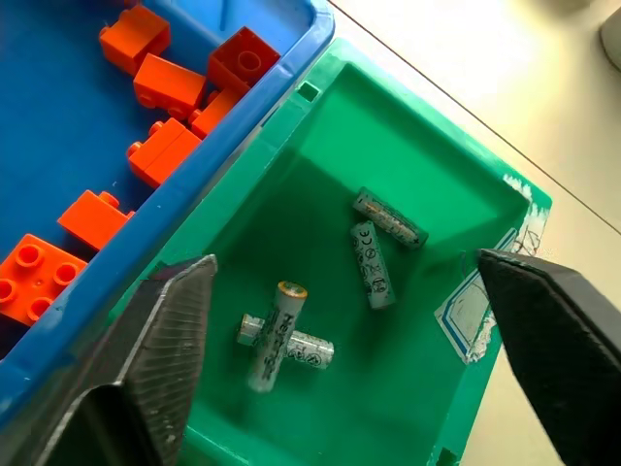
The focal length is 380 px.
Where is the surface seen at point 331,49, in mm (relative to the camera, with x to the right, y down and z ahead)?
(10, -72, 150)

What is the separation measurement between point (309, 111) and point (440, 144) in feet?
0.191

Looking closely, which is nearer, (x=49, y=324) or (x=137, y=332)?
(x=137, y=332)

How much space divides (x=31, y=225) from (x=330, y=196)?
145 millimetres

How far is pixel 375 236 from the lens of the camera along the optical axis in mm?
214

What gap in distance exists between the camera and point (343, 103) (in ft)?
0.533

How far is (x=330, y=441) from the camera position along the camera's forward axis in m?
0.173

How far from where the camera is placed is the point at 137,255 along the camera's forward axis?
4.84 inches

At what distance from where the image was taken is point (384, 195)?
0.202 meters

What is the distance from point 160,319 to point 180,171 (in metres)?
0.080

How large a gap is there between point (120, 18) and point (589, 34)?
38.2 cm

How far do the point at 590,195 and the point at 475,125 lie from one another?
10.8 centimetres

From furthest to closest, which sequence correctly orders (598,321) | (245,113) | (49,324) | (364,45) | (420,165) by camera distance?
(364,45) > (420,165) > (245,113) > (49,324) > (598,321)

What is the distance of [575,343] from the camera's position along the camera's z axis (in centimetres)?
6.3

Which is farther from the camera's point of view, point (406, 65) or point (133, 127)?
point (406, 65)

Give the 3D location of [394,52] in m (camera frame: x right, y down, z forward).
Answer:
(0.061, -0.124, 0.264)

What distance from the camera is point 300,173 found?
0.709ft

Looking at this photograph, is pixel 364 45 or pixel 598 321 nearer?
pixel 598 321

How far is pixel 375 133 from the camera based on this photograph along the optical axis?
0.553 feet

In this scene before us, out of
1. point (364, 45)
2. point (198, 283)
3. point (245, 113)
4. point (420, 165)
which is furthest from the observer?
point (364, 45)

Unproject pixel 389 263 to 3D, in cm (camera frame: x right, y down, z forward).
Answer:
(4.6, 1.8, 21.3)

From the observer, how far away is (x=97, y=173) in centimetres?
17.9

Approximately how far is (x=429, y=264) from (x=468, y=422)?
0.085 metres
